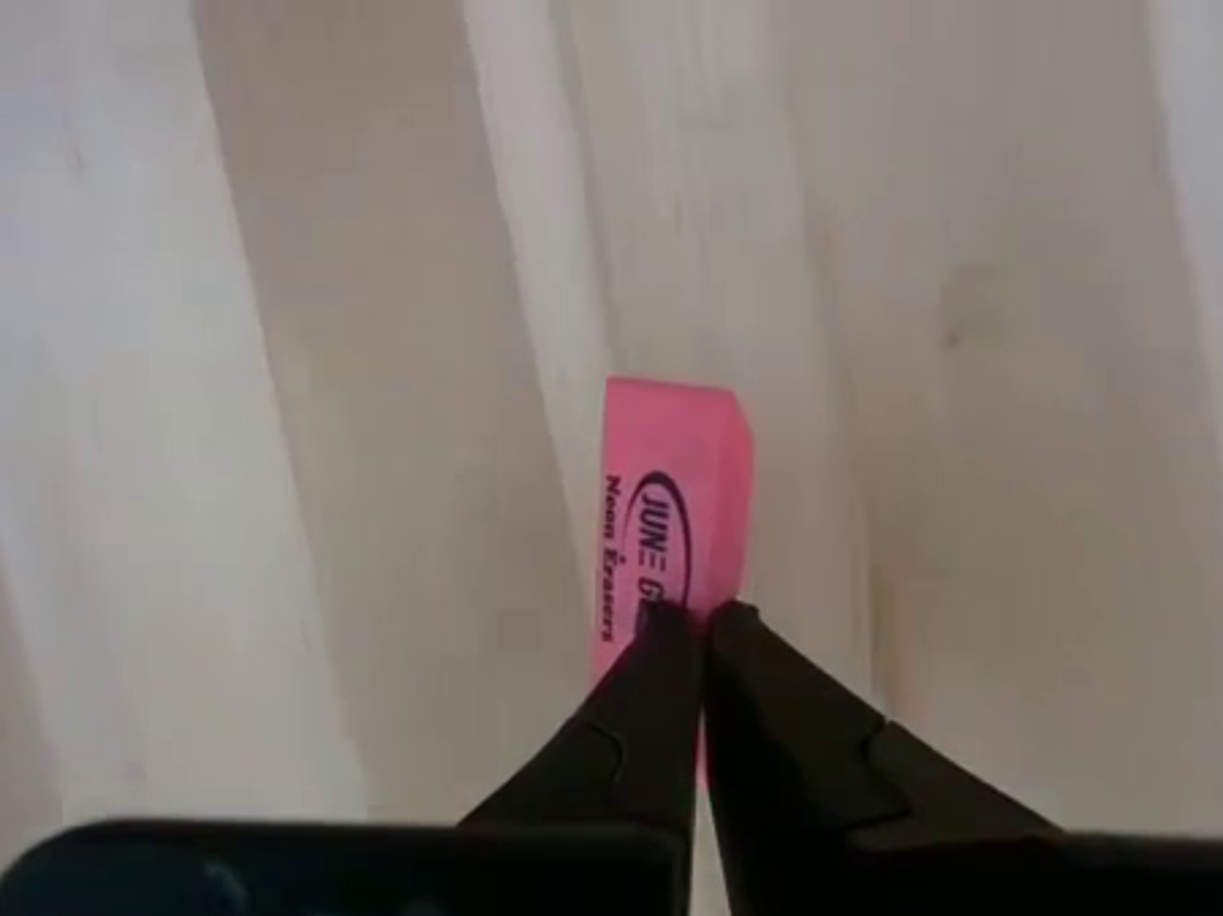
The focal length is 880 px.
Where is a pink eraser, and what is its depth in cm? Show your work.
Position in the image: (678, 438)
Edges: (602, 526), (743, 533)
Apparent size = sqrt((743 - 602)^2 + (533 - 526)^2) = 141 px
True size ≈ 1.8 cm
Depth = focal length * true size / apparent size = 880 * 1.8 / 141 = 11.2 cm
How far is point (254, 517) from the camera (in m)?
0.155
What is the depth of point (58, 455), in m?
0.163
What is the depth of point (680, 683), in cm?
8.2
